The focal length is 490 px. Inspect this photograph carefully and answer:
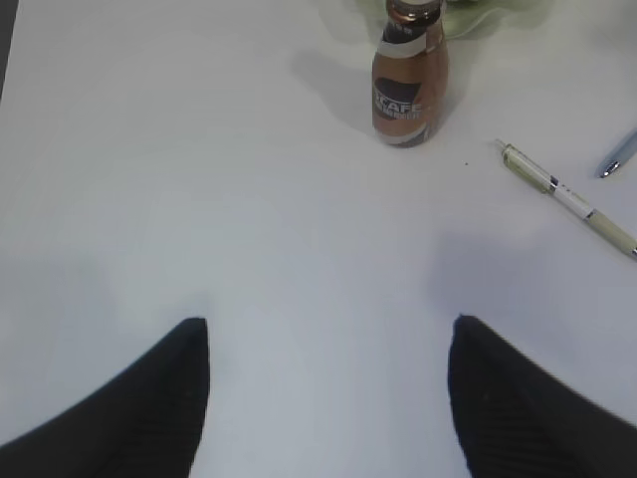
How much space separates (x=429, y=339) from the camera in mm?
369

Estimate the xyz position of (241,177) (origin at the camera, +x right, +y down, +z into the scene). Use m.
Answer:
(-0.070, -0.041, 0.440)

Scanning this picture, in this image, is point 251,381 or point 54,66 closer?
point 251,381

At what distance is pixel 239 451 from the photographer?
355mm

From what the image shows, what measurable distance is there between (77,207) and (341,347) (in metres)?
0.271

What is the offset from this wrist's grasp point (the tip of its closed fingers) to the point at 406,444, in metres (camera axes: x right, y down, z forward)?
(0.059, 0.123, 0.223)

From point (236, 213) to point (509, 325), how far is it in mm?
237

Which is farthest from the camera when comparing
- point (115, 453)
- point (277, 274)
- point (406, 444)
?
point (277, 274)

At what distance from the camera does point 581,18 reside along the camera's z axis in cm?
46.4

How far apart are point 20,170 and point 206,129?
182mm

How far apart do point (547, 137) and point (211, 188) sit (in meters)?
0.295

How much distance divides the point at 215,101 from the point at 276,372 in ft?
0.862

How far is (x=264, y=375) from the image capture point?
14.67 inches

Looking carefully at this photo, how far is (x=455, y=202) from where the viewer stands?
407mm

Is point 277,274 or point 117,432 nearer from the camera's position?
point 117,432

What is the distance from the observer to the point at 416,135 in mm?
410

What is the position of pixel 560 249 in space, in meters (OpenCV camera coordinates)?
(0.187, 0.021, 0.382)

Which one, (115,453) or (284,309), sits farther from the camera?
(284,309)

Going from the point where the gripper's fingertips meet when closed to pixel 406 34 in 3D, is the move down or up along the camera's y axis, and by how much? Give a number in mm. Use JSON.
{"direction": "up", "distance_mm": 154}

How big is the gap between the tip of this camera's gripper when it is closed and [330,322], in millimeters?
265

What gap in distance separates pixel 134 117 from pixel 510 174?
351 mm

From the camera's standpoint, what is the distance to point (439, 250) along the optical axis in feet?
1.291

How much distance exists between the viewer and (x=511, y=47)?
1.509ft

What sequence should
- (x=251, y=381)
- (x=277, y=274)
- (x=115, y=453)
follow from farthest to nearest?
(x=277, y=274)
(x=251, y=381)
(x=115, y=453)

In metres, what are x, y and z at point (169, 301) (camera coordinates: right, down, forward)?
(-0.123, 0.064, 0.404)

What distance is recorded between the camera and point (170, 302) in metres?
0.403

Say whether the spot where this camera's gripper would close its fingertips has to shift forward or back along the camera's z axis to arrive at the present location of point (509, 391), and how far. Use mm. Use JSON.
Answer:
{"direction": "back", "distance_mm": 35}
